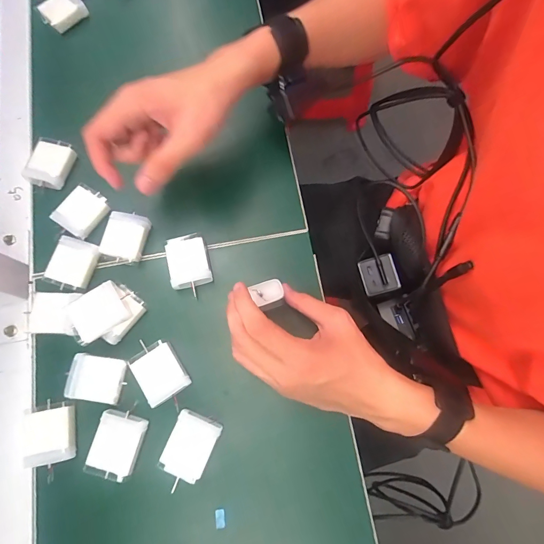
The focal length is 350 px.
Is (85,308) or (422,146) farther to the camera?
(422,146)

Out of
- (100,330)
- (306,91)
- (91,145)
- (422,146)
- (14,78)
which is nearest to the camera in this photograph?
(91,145)

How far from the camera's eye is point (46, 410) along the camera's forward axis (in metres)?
0.33

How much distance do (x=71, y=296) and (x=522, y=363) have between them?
447 millimetres

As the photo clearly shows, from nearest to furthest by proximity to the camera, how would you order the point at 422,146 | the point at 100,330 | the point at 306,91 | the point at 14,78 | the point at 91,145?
the point at 91,145 → the point at 100,330 → the point at 306,91 → the point at 14,78 → the point at 422,146

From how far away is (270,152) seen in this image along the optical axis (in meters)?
0.42

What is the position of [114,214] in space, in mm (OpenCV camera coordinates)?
(-166, -61, 371)

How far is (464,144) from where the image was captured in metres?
0.44

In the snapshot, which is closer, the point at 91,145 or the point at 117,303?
the point at 91,145

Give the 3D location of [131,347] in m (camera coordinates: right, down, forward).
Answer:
(-0.139, 0.074, 0.347)

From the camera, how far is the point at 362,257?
1.623 feet

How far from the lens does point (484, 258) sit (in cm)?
32.3

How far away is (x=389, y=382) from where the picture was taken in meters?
0.30

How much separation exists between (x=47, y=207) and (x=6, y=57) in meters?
0.21

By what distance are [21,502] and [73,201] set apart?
0.940ft

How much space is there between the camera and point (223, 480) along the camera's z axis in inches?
12.79

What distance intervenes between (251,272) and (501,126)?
0.26 metres

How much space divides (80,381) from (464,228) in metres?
0.41

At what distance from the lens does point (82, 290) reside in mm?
357

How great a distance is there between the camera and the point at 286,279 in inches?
14.85

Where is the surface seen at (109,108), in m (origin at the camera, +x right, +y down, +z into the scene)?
(-0.130, -0.131, 0.282)

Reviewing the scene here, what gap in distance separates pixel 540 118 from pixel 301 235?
0.720 feet

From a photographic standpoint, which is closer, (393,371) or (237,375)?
(393,371)
